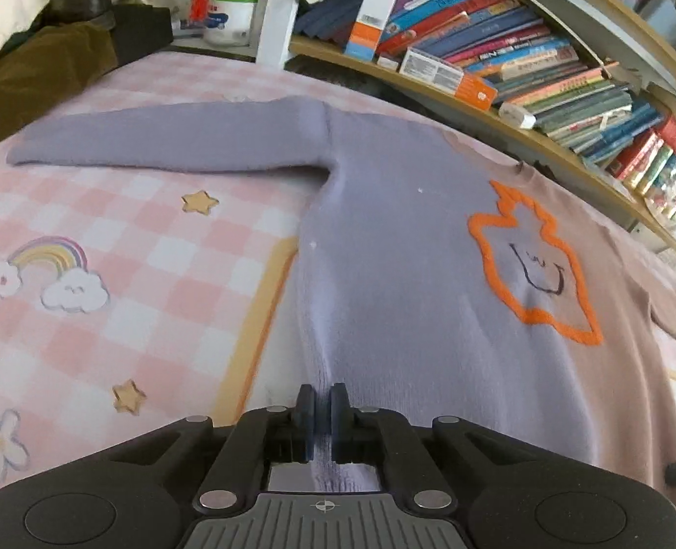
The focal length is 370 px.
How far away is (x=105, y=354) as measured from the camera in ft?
0.473

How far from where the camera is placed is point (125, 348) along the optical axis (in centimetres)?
15.0

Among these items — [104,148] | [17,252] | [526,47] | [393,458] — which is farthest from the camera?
[526,47]

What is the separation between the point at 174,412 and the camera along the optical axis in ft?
0.454

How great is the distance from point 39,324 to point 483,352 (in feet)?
0.784

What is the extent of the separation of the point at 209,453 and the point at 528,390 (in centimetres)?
17.4

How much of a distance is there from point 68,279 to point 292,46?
0.445 meters

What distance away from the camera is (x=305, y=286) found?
18.7 cm

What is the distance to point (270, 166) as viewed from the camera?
26.5cm

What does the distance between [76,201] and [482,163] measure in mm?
397

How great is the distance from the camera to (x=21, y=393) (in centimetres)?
11.5

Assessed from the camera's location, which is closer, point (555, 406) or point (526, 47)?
point (555, 406)

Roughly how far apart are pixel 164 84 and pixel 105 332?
0.329 meters

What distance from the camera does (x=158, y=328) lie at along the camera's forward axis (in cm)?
16.2

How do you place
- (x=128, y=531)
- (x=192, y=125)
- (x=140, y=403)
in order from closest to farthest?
(x=128, y=531) < (x=140, y=403) < (x=192, y=125)

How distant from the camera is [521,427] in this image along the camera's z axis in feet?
0.534

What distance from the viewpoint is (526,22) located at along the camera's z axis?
394 mm

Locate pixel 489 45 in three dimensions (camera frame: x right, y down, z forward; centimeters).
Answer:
(22.7, -34.7, 43.6)

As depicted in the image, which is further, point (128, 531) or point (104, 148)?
point (104, 148)

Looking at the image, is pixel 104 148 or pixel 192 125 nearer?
pixel 104 148

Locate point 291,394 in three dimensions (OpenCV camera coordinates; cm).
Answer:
(-2.1, 5.4, 16.0)

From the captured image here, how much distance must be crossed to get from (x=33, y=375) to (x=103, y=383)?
4.0 centimetres

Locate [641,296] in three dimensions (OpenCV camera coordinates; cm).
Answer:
(34.6, 1.6, 31.0)
